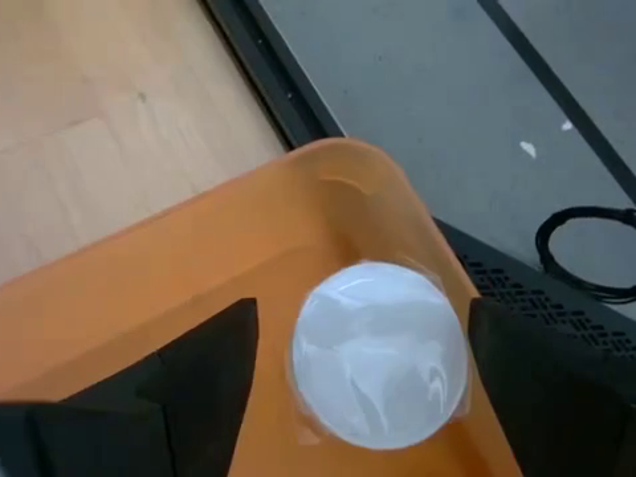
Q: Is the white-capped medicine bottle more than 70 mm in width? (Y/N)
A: N
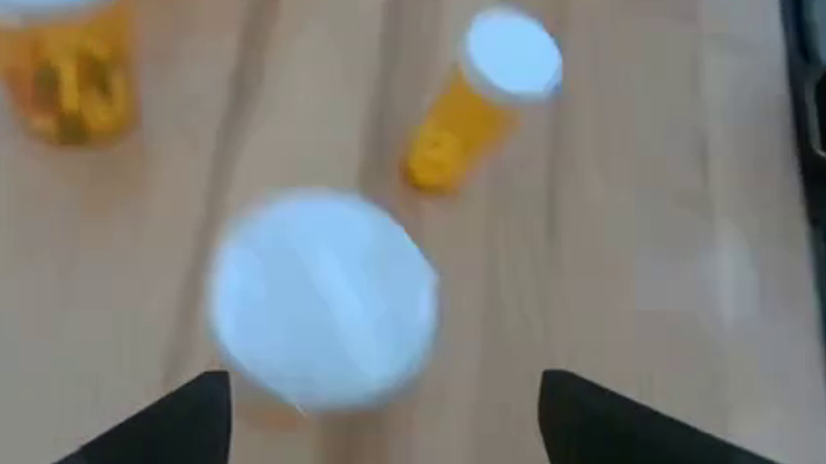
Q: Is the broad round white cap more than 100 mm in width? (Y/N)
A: N
